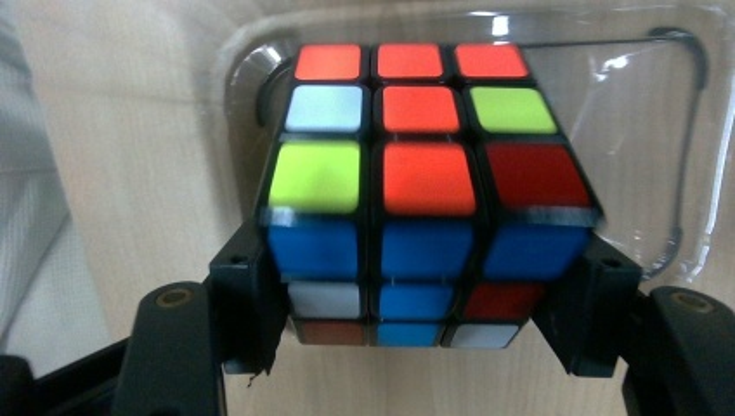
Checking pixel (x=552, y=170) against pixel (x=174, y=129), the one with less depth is pixel (x=552, y=170).
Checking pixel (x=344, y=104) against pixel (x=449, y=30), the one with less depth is pixel (x=344, y=104).
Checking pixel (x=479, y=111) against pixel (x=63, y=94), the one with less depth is pixel (x=479, y=111).
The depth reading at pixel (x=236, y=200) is fifteen centimetres.
